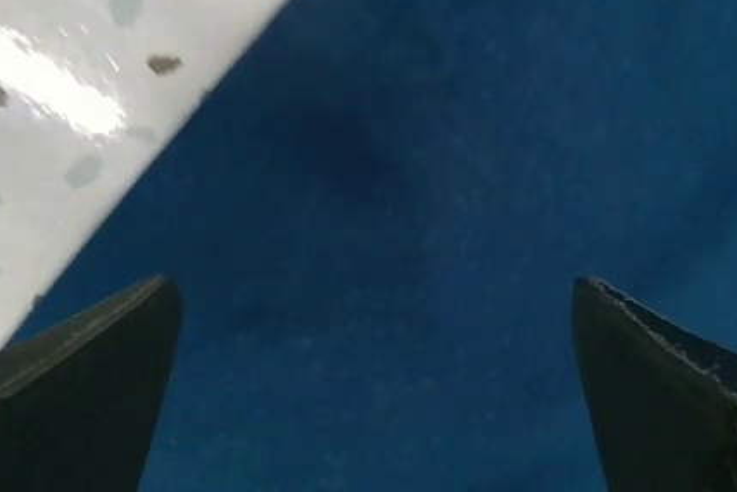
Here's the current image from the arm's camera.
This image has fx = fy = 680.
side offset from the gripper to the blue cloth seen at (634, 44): 7.8 cm right
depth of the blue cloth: 20.8 cm
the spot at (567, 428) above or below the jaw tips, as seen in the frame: below
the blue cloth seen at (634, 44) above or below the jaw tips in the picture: above
